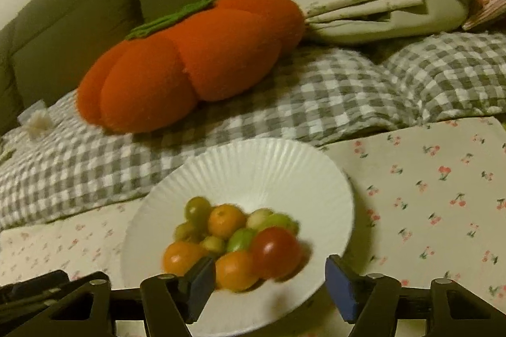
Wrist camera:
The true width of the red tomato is 35 millimeters.
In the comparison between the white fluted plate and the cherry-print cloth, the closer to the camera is the cherry-print cloth.
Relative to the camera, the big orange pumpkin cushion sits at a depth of 322 millimeters.
